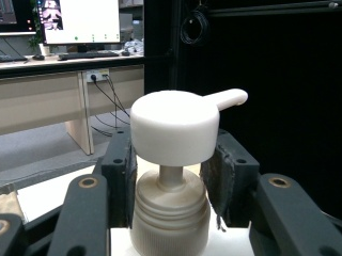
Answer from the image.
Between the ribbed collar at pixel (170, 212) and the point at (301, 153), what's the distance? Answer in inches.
Approximately 45 inches
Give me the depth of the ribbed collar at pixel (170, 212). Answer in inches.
Approximately 3 inches
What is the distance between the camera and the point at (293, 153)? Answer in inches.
Approximately 43 inches
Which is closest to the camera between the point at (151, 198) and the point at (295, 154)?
The point at (151, 198)
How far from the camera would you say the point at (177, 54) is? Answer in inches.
Approximately 53 inches
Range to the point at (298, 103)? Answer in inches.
Approximately 40 inches
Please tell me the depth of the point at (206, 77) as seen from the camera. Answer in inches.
Approximately 53 inches
